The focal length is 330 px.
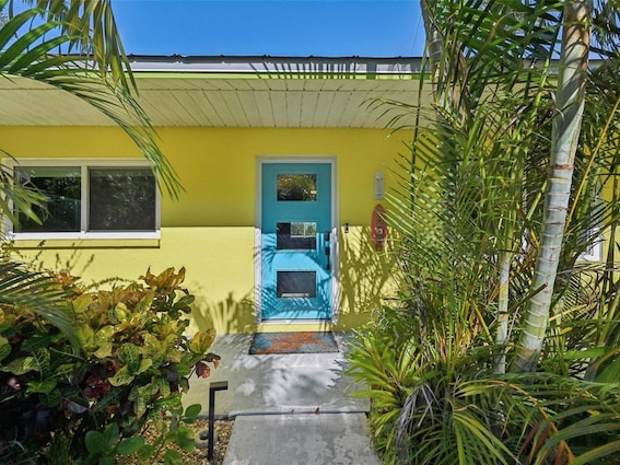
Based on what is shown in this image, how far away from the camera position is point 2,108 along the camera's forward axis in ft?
11.8

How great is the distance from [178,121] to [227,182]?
967mm

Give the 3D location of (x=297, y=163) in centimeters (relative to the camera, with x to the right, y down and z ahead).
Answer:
(-17, -96, 461)

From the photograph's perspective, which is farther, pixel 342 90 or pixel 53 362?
pixel 342 90

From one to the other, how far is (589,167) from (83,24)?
2.91m

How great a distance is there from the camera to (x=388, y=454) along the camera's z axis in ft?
6.82

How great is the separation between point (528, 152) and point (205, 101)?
3018mm

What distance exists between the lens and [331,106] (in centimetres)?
373

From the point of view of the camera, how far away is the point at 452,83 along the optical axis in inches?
71.0

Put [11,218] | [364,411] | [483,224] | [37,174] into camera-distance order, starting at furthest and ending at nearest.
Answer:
[37,174], [364,411], [483,224], [11,218]

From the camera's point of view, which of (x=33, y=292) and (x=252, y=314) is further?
(x=252, y=314)

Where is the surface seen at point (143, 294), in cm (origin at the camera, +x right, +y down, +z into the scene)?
(-109, 41, 214)

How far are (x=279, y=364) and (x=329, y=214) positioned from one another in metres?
2.10

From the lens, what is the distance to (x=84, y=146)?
4277 mm

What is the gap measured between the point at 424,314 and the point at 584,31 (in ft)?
5.31

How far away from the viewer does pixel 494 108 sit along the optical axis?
1.70 metres

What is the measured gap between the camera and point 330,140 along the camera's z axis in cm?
451

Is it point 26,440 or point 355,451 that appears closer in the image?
point 26,440

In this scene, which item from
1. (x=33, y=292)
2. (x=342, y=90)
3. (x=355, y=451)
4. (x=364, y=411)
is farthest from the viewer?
(x=342, y=90)

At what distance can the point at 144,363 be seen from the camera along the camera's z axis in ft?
5.38

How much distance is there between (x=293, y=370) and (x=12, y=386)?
236 centimetres

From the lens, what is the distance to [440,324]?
81.0 inches

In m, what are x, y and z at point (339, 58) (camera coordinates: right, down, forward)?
(0.26, -1.58, 3.03)
